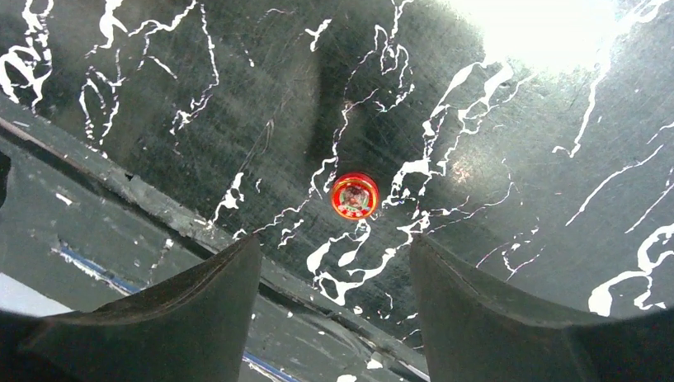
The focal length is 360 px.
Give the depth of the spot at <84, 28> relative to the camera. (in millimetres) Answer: 182
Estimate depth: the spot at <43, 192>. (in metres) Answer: 0.241
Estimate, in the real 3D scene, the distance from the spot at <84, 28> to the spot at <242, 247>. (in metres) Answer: 0.153
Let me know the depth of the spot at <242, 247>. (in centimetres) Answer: 12.3
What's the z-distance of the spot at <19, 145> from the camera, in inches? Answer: 9.0
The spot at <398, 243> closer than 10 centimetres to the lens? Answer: nope
